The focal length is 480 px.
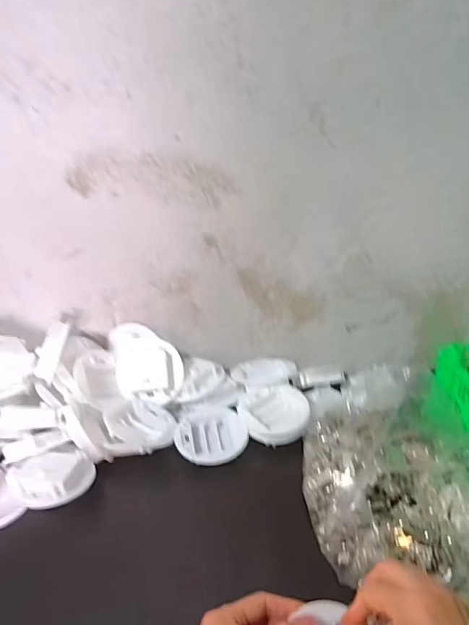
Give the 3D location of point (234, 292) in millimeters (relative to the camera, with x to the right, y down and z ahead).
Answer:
(3, -18, 639)

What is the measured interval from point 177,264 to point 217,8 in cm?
25.2

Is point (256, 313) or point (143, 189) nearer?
point (143, 189)

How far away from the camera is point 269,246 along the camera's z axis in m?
0.608

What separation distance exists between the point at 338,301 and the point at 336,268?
0.045 meters

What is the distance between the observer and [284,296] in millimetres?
633

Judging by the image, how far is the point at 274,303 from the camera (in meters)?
0.639

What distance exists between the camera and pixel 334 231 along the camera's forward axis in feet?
1.967

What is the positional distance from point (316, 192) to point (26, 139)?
312mm

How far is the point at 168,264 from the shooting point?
2.054 ft

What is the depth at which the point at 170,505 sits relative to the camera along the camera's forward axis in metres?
0.559

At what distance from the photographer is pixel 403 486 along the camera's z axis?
47.3cm

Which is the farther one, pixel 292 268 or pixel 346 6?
pixel 292 268

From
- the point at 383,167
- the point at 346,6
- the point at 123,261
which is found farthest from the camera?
the point at 123,261

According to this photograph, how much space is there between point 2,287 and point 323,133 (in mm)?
425

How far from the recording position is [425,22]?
0.505m

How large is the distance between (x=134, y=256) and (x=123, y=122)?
0.464 ft

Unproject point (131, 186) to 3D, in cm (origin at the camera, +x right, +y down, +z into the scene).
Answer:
(-11.1, -13.0, 58.8)

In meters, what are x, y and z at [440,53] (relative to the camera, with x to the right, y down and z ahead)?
(0.204, -0.242, 0.513)

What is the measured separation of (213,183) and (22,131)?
198 mm

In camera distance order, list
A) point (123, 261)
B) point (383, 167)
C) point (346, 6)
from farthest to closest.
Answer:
point (123, 261) > point (383, 167) > point (346, 6)

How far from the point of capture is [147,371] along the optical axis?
0.611 meters

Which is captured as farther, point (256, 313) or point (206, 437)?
point (256, 313)
